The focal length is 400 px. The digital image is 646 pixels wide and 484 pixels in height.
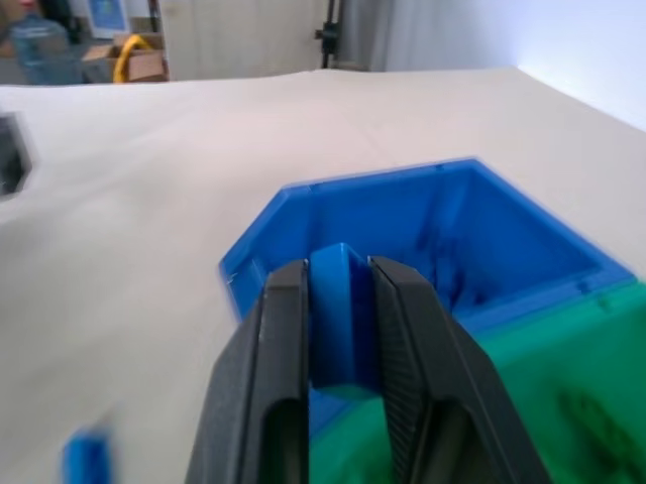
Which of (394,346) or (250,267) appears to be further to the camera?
(250,267)

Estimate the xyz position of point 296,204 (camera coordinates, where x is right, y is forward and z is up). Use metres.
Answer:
(-0.012, 0.227, 0.021)

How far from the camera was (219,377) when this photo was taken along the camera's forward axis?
6.5 centimetres

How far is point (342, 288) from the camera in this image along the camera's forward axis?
0.270 feet

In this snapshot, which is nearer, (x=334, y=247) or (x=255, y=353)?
(x=255, y=353)

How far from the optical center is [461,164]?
0.877ft

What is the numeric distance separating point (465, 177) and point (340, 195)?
0.317ft

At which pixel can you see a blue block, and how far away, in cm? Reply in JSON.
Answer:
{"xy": [333, 301], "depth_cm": 8.2}

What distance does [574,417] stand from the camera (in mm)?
201

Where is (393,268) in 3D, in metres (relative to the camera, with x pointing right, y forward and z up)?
(0.016, 0.086, -0.006)

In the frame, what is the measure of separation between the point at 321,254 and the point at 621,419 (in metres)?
0.21

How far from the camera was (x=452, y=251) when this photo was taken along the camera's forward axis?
30.1 cm

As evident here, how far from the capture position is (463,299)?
27.2 cm

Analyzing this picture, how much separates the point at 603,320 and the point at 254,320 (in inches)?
6.79

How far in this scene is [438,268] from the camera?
0.959 ft

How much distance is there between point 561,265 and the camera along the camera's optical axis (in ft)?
0.76

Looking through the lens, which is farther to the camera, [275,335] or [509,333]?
[509,333]

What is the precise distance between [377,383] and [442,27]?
104.2cm
